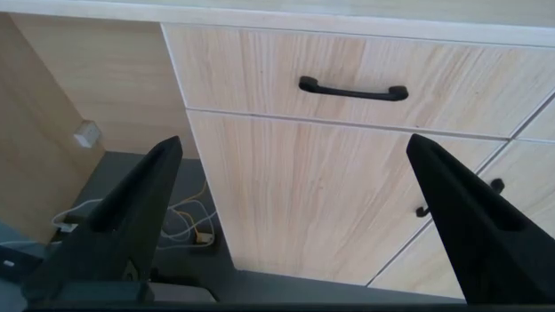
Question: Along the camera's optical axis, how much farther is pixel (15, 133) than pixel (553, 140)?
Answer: About 52.3 cm.

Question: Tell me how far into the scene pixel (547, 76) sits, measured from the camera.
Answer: Close to 33.4 cm.

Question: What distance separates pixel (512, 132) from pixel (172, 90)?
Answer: Approximately 98.4 cm.

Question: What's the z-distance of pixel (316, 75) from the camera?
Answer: Somewhere near 35.6 cm.

